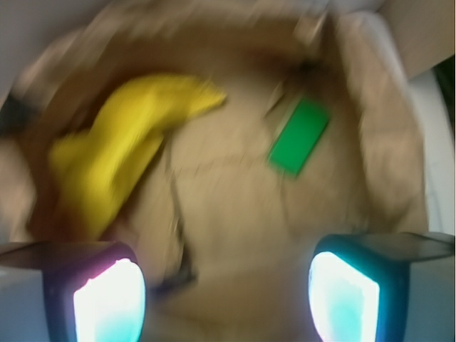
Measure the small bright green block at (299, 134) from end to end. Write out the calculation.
Physical size ~ 6.8 cm
Opposite edges: (280, 167), (318, 104)
Size in pixels = sqrt((318 - 280)**2 + (167 - 104)**2) = 74 px
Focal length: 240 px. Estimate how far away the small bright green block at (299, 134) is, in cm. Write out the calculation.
Distance from the camera = focal length * physical size / size in pixels = 240 * 6.8 / 74 = 22.1 cm
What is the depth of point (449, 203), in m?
0.21
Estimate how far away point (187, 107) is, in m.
0.22
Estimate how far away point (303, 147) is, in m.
0.21
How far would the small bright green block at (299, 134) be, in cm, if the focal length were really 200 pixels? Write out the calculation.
Distance from the camera = focal length * physical size / size in pixels = 200 * 6.8 / 74 = 18.4 cm
